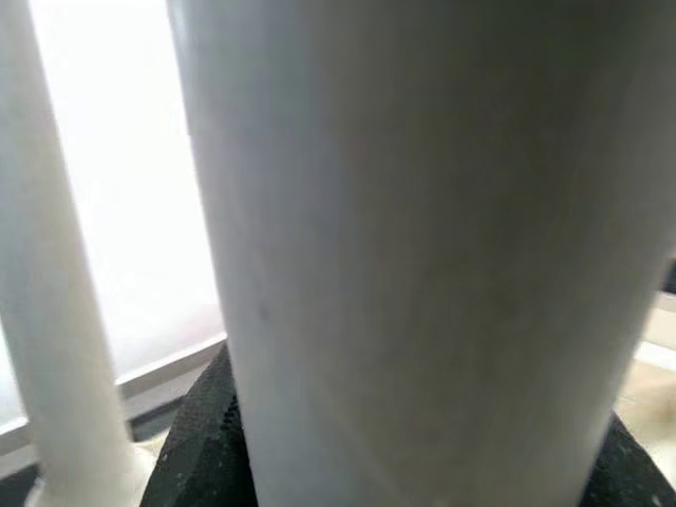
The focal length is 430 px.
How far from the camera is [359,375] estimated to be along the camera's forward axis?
51 millimetres

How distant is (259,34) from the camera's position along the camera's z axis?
41 millimetres

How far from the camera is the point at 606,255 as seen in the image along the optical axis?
1.87 inches

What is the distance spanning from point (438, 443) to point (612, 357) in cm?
2.6

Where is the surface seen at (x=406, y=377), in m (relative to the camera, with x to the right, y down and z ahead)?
(0.007, 0.015, 0.050)

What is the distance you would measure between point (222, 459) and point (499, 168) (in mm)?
54

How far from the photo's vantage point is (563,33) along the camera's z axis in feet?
0.124

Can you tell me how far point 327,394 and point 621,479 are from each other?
46mm

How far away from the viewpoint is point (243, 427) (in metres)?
0.064

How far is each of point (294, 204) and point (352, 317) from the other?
1.4 centimetres

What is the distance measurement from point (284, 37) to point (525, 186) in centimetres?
2.7

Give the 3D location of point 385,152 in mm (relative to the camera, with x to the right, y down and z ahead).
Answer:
(4, -9, 41)

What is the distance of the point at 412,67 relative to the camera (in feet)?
0.127

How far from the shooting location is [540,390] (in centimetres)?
5.2

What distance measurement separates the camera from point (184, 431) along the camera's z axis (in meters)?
0.066

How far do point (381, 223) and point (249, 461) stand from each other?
0.044 m

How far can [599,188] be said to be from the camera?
0.044m

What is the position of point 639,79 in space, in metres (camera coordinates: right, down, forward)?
(0.028, -0.016, 0.041)
